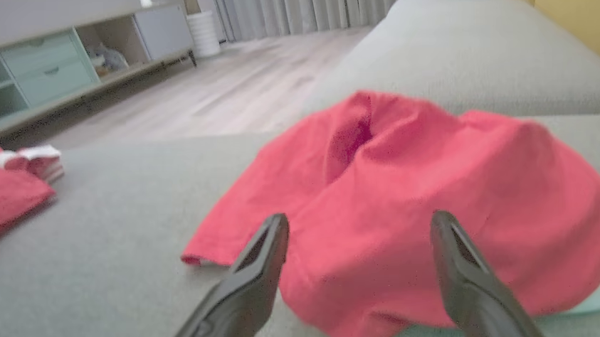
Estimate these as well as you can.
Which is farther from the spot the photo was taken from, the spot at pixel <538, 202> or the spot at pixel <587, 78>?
the spot at pixel <587, 78>

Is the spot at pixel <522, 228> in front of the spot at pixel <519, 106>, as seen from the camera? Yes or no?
yes

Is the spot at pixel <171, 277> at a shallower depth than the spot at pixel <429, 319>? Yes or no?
no

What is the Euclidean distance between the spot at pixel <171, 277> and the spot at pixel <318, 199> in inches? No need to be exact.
approx. 5 inches

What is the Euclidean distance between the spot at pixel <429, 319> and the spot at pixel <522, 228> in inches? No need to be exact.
approx. 2 inches

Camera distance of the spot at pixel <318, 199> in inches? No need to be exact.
approx. 7 inches

